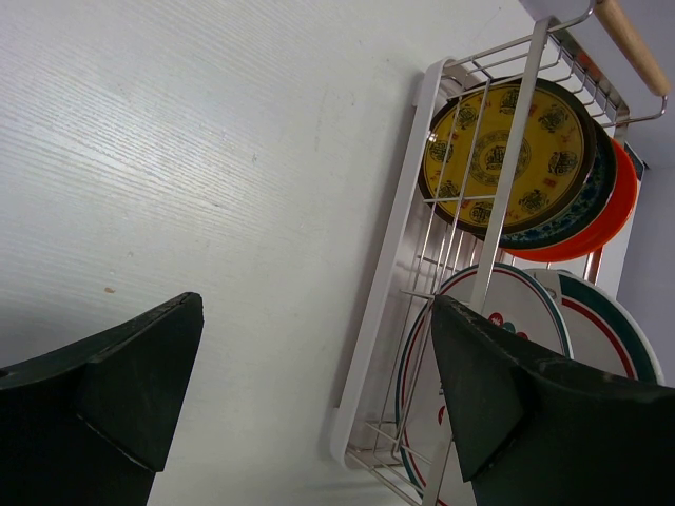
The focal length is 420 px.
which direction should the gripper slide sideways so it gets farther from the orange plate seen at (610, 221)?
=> Left
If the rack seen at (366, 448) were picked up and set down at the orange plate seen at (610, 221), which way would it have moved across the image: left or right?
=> Right
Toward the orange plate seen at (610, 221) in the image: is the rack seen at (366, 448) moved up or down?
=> Up
